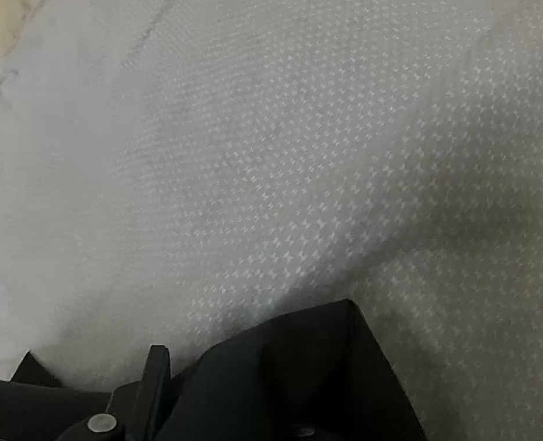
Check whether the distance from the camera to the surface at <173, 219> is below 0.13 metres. nope
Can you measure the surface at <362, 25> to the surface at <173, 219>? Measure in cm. 15 centimetres
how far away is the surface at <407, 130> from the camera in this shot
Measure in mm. 133 millimetres
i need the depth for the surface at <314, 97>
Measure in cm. 16 centimetres
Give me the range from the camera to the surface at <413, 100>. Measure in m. 0.13 metres
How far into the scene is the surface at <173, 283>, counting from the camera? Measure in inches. 7 inches
